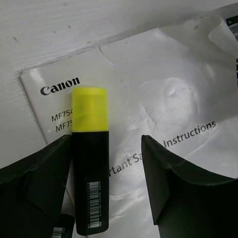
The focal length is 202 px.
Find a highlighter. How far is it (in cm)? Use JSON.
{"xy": [89, 161], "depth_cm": 14.3}
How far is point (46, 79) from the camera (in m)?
0.154
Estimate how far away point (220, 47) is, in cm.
16.7
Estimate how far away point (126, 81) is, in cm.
17.8
